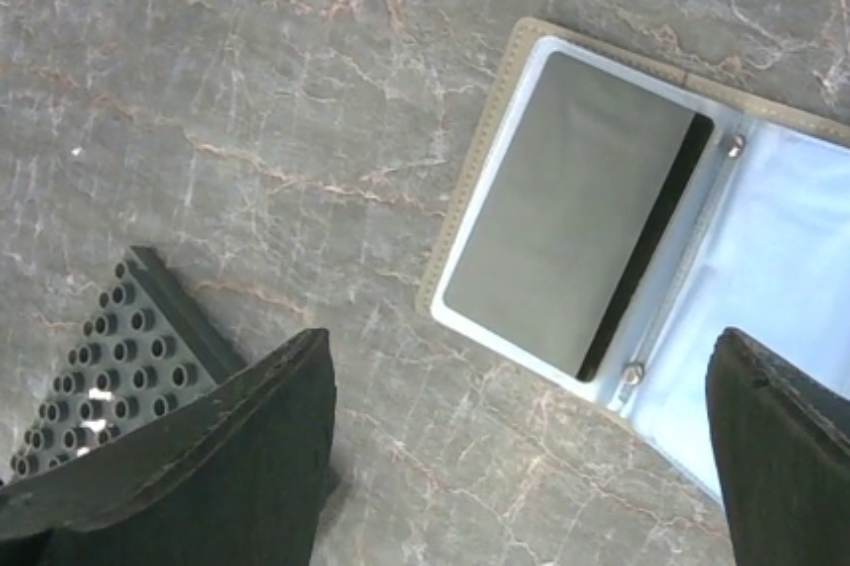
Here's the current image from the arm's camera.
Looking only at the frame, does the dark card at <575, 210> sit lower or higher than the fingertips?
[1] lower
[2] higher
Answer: 2
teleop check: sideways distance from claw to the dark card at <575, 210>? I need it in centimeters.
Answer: right 1.5 centimeters
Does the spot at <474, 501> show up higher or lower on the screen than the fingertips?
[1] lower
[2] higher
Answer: 1
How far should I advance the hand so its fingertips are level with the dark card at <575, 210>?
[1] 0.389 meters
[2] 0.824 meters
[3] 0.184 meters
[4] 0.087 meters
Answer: 4
